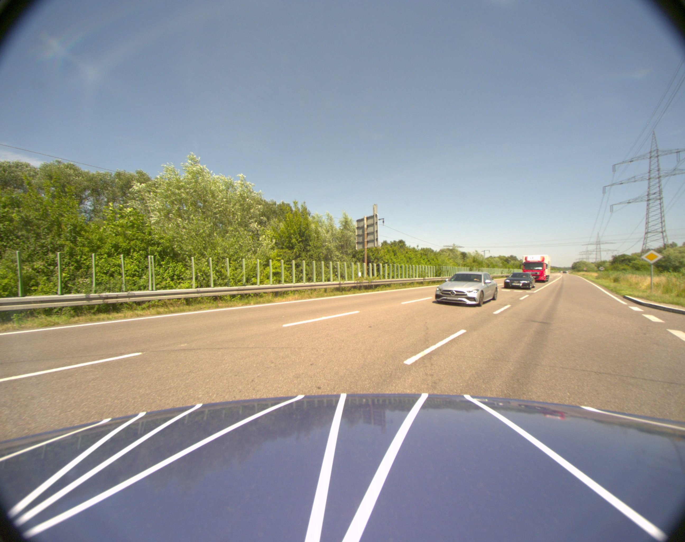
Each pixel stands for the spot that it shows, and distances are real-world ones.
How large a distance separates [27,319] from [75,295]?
3.79 feet

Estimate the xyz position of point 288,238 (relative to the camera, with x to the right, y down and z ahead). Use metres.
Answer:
(-3.94, -2.47, 17.09)

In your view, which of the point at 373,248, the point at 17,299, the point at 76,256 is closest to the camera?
the point at 17,299

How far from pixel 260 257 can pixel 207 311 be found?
5670 mm

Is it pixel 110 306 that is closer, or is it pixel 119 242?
pixel 110 306

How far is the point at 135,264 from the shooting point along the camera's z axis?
9663mm

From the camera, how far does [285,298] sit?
1246 centimetres

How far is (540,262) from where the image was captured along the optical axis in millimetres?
30521

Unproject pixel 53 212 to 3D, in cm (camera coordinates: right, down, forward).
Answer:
(-1050, -219, 869)

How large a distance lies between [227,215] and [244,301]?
5.06m

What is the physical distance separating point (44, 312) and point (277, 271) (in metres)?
9.01

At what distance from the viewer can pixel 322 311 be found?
919cm

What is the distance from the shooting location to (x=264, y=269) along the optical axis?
1441 centimetres

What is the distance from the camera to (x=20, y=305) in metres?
6.13

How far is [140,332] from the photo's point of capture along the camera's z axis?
6.14 meters

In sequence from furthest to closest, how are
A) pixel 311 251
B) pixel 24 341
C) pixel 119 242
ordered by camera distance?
pixel 311 251 → pixel 119 242 → pixel 24 341

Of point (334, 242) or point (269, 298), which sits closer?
point (269, 298)

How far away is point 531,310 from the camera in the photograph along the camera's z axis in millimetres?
10100

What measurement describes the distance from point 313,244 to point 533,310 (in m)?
12.8

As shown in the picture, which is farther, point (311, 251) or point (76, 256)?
point (311, 251)

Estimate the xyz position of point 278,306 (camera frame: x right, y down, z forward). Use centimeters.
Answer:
(-280, 141, 1029)

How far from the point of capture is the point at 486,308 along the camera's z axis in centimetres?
1021

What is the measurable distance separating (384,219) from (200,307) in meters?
27.2
